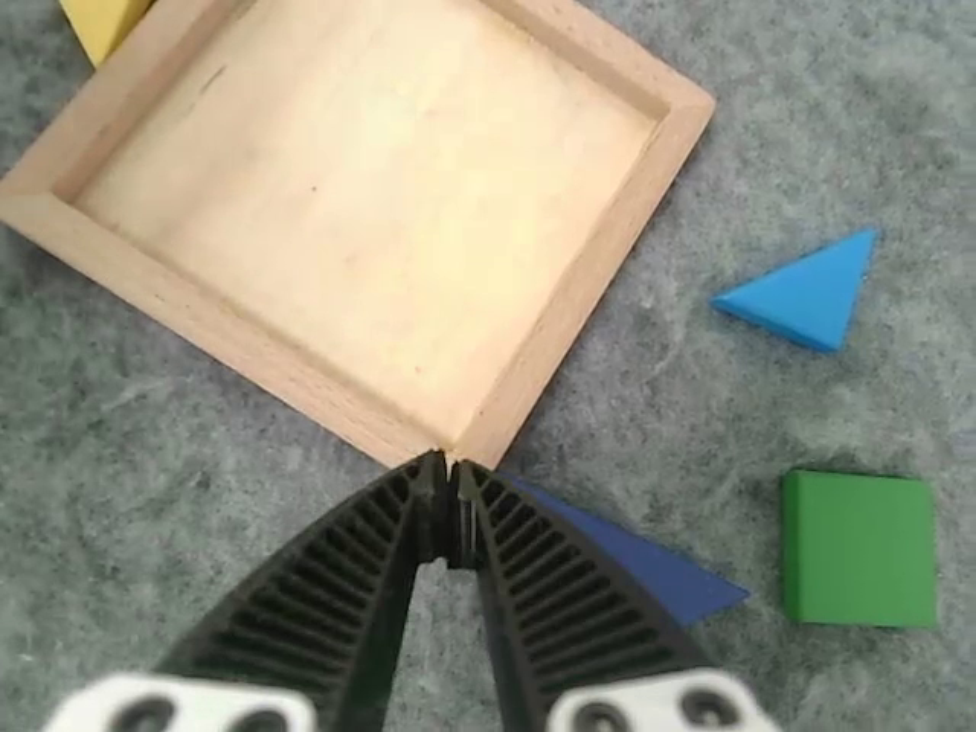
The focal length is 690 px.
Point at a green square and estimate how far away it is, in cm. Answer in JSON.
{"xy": [859, 532], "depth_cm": 16.3}
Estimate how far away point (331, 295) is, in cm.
16.0
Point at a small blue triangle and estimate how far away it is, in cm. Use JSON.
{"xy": [804, 301], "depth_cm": 16.9}
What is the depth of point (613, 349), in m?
0.168
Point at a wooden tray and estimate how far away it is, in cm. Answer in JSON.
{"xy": [382, 202], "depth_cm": 16.4}
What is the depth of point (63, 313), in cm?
15.1
